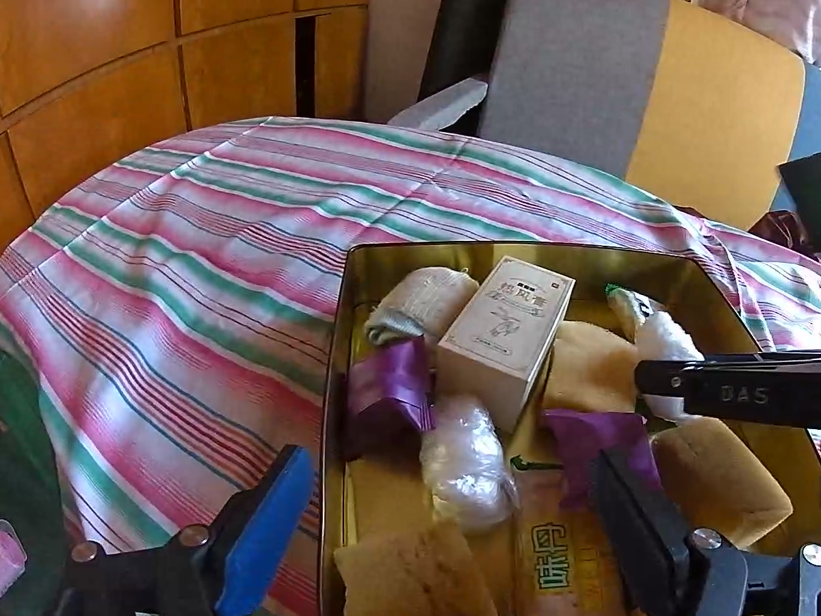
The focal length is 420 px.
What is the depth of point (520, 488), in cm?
18.9
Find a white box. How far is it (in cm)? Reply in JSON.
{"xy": [491, 354], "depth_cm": 21.2}
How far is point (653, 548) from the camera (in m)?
0.070
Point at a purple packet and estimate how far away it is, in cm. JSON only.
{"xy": [388, 385], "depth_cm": 20.3}
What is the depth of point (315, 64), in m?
0.913
